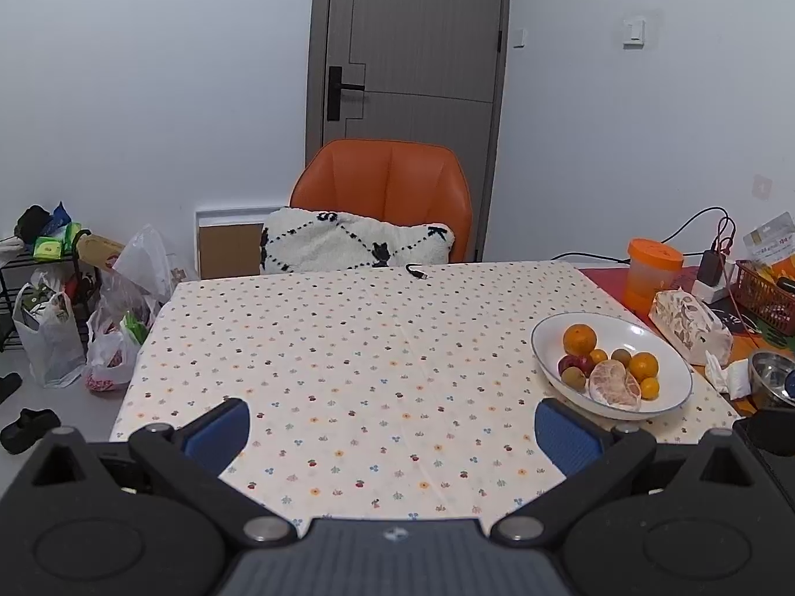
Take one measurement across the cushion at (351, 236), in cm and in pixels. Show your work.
True span ≈ 47.2 cm
Opposite edges: (261, 241), (451, 231)
Span in pixels = √((451 - 261)² + (241 - 231)²) = 190 px
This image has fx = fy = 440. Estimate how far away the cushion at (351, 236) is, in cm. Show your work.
Depth = focal length · true span / span in pixels = 440 · 47.2 / 190 = 109.3 cm
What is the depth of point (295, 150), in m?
1.735
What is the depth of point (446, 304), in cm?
63.3
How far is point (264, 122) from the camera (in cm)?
163.9
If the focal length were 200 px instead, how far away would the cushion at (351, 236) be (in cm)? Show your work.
Depth = focal length · true span / span in pixels = 200 · 47.2 / 190 = 49.7 cm
